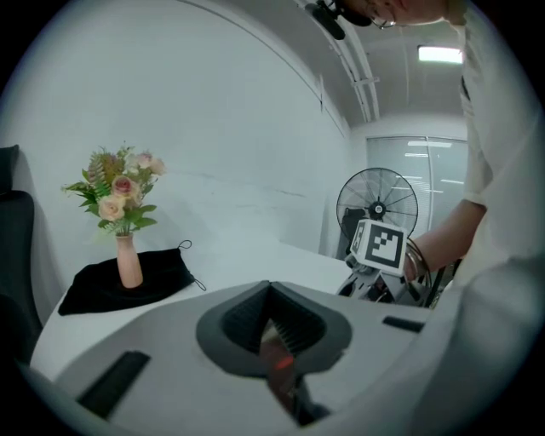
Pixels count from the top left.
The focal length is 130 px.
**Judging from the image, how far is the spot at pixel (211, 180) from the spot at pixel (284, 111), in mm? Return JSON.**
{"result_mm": 683}

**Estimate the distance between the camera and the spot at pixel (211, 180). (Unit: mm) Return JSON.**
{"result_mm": 457}

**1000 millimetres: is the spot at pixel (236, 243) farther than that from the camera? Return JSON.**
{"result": false}

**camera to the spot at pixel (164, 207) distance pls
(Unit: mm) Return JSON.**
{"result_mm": 350}

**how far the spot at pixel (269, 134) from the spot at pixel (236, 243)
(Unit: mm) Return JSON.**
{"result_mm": 595}

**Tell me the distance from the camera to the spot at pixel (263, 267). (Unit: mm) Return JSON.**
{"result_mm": 429}

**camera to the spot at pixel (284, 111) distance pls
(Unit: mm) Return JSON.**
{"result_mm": 702}

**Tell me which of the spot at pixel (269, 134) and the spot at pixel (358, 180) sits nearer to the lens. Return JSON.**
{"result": "spot at pixel (269, 134)"}

